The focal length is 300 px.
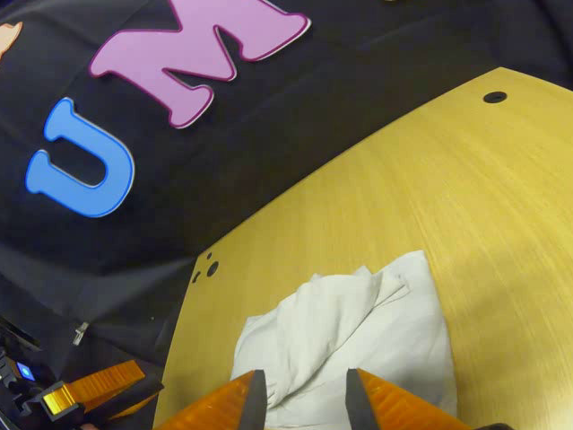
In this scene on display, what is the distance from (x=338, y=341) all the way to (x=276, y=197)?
1.639 ft

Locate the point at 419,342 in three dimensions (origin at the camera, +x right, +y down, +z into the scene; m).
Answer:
(0.139, 0.147, 0.248)

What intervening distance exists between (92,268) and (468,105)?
1.166 m

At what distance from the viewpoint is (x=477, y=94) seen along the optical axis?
0.459 metres

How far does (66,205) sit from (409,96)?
91.5 centimetres

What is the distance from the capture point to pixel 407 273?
1.069 feet

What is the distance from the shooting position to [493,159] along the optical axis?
0.351m

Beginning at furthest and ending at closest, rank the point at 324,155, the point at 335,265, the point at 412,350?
the point at 324,155, the point at 335,265, the point at 412,350

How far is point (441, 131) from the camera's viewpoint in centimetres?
47.6

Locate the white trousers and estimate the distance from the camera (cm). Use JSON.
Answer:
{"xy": [352, 347], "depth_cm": 29.4}

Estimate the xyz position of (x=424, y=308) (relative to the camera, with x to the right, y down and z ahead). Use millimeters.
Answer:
(152, 113, 272)

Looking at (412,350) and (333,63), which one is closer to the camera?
(412,350)

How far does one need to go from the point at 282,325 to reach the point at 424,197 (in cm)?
30.5

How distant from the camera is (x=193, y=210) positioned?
73.6 cm

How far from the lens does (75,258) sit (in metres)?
0.755

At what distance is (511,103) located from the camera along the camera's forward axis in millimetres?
379

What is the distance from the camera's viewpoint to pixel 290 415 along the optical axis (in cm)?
27.8

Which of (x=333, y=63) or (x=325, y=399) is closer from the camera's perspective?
(x=325, y=399)
